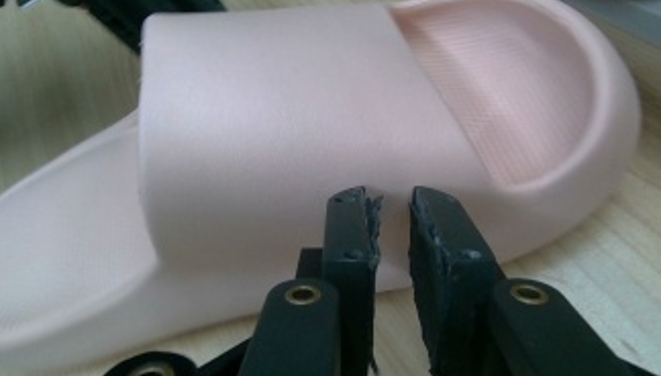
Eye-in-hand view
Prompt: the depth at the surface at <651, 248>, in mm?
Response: 125 mm

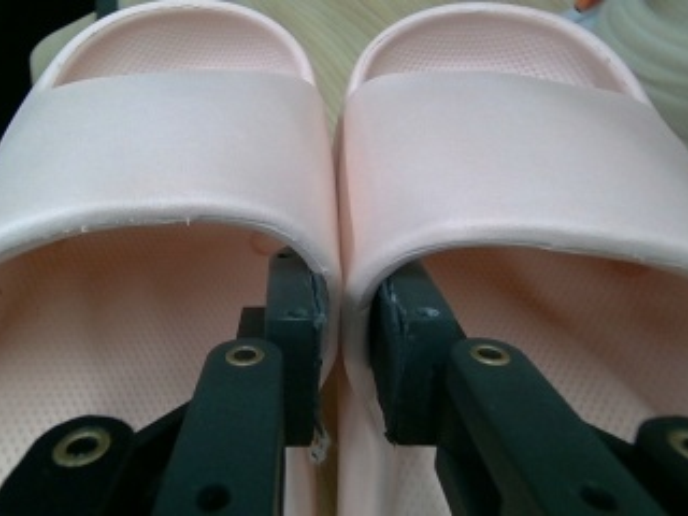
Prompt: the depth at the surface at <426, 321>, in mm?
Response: 78 mm

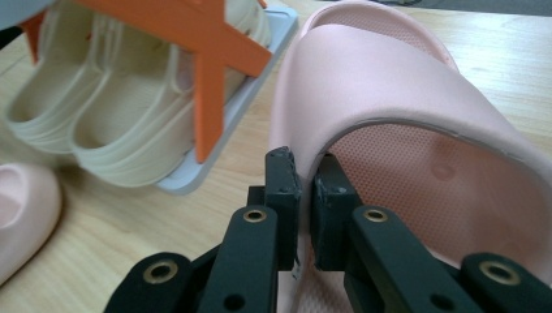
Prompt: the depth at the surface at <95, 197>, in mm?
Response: 267 mm

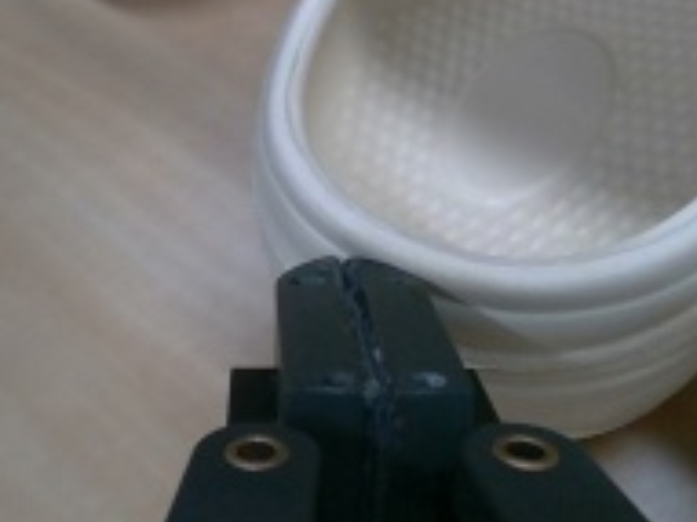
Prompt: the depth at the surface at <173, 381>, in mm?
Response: 166 mm

